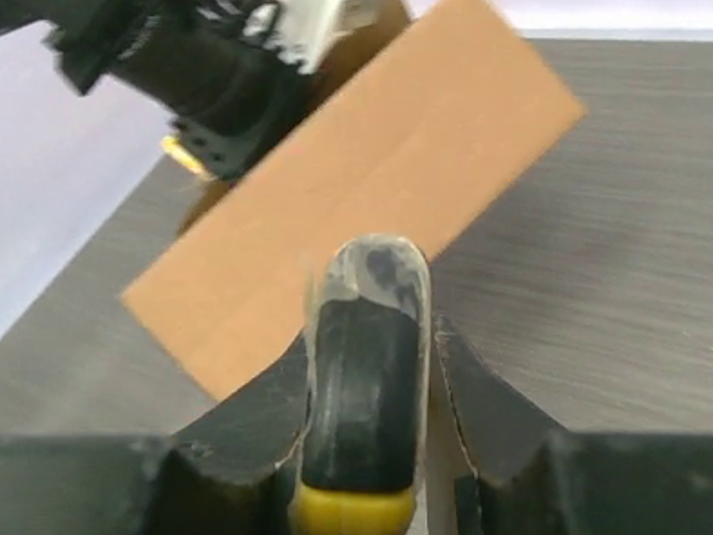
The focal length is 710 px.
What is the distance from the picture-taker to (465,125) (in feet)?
1.266

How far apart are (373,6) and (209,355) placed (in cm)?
24.6

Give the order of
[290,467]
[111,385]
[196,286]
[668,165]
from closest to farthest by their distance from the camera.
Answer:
1. [290,467]
2. [196,286]
3. [668,165]
4. [111,385]

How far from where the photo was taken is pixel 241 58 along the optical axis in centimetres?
40.2

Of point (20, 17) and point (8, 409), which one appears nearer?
point (20, 17)

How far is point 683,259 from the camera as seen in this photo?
0.502 metres

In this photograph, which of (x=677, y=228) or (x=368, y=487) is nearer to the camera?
(x=368, y=487)

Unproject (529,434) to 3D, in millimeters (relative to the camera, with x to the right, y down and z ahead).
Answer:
(20, 19, 80)

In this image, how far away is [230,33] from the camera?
0.389m

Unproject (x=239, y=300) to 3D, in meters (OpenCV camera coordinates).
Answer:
(-0.061, 0.017, 0.382)

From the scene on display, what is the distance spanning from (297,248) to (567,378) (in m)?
0.221

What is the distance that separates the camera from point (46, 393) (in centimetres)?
69.1

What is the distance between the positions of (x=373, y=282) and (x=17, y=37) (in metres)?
0.855

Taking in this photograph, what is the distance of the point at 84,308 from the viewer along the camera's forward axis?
0.750 m

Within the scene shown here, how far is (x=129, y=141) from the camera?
0.939 metres

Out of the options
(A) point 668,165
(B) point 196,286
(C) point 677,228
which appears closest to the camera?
(B) point 196,286

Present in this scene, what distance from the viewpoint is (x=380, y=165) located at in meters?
0.383

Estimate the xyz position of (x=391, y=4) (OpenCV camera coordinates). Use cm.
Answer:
(2.4, -17.8, 47.1)

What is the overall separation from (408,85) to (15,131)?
61.3 cm

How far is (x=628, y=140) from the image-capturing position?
59.2 cm

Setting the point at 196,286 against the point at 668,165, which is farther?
the point at 668,165

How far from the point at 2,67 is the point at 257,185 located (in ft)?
1.875

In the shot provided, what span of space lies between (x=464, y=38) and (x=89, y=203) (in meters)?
0.664
